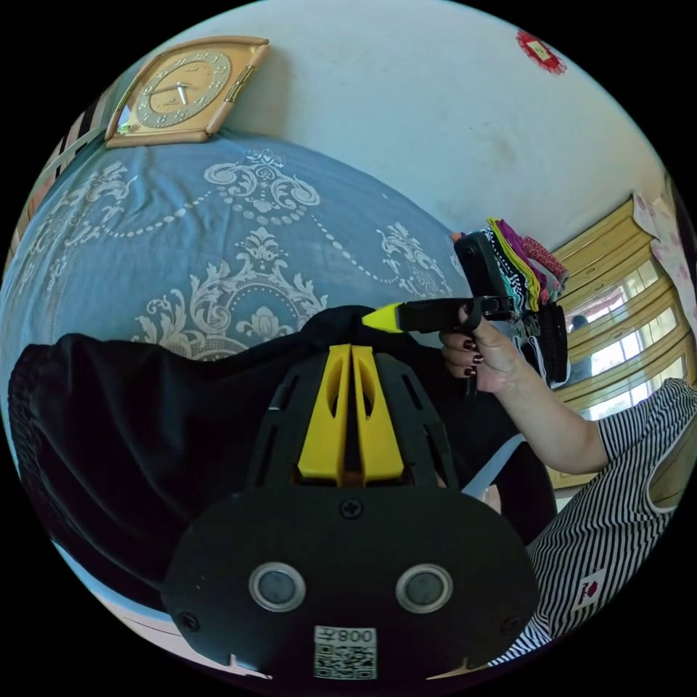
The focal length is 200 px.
<question>What's the distance to point x=193, y=227 from the camera position? (in millimeters)</question>
<answer>209mm</answer>
<question>What is the distance between point x=456, y=200 and point x=214, y=279, measured point to point? (in millimeters)</question>
<answer>1080mm</answer>
<question>What's the camera depth reading for point x=299, y=426? (in millimeters)</question>
<answer>75mm</answer>
<question>Range to point x=214, y=279? (in millimeters)</question>
<answer>212mm</answer>
<question>From where the camera stands, is point x=368, y=263 or point x=456, y=200 closer?</question>
<answer>point x=368, y=263</answer>
<question>How much further from the camera does point x=504, y=271 appear to be than point x=345, y=221? (in millimeters)</question>
<answer>296mm</answer>
